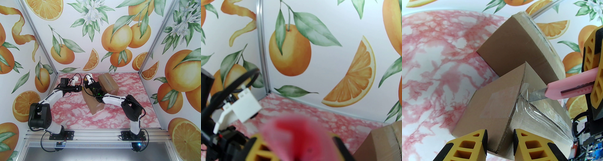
Straight-line range from the fingertips to the express box located at (496, 97): 0.061m.
The gap from the gripper tips to the pink knife located at (568, 91) is around 0.078m.
